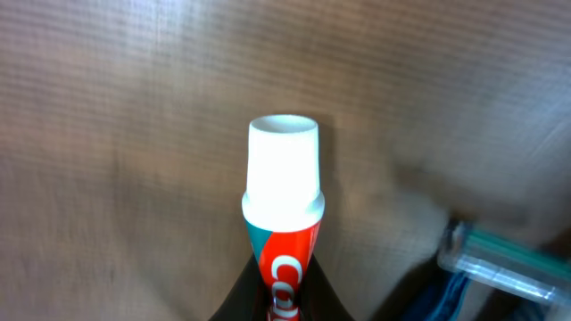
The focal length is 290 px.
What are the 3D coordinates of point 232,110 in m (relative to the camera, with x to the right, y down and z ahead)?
(-0.015, -0.014, 0.082)

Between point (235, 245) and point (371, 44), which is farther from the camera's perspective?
point (235, 245)

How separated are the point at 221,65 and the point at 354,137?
4.2 cm

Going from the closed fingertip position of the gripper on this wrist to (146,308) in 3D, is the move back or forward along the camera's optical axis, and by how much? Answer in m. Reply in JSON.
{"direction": "forward", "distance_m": 0.020}

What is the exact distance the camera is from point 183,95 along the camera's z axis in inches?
3.18

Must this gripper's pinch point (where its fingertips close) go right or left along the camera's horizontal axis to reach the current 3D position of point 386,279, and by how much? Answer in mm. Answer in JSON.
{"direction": "right", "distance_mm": 37}

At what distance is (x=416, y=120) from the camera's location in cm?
8.1

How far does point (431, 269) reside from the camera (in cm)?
10.2

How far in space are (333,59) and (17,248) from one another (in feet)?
0.421

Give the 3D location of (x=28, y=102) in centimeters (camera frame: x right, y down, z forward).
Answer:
(-7.5, -1.7, 8.3)

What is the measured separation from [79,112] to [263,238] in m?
0.065

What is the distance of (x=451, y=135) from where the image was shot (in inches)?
3.26

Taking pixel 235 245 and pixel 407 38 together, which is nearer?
pixel 407 38

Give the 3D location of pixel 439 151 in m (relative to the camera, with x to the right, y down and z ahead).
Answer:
(0.045, -0.003, 0.085)

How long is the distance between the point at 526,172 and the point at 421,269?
4.6 cm

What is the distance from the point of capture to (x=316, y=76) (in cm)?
7.7

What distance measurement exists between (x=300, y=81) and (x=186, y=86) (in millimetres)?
31

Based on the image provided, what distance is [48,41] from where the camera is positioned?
0.249 ft

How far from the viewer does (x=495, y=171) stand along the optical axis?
0.284ft

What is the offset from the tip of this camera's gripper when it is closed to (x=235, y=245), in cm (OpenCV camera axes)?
(-1.7, -0.4, 0.6)

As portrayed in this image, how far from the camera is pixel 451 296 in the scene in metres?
0.098

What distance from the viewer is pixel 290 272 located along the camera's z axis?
0.240 feet

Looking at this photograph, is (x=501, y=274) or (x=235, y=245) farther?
(x=235, y=245)

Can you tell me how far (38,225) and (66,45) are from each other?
0.065 metres

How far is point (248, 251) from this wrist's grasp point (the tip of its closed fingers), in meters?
0.014
